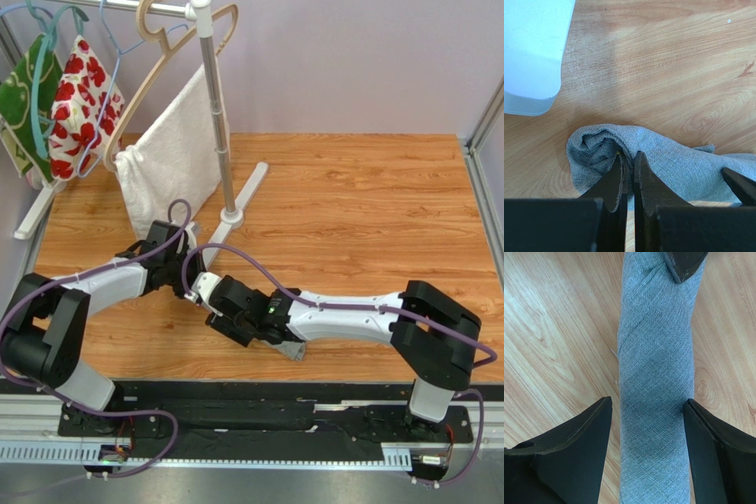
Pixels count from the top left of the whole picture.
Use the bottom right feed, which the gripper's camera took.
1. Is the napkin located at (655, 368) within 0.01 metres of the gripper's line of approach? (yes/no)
no
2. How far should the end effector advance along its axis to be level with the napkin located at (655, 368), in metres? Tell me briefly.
Roughly 0.008 metres ahead of the tips.
